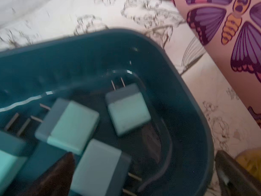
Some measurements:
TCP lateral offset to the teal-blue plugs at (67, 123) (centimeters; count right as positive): -8.0
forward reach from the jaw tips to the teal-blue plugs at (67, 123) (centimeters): 4.8
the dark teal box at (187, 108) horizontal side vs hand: right
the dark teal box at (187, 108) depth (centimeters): 14.8
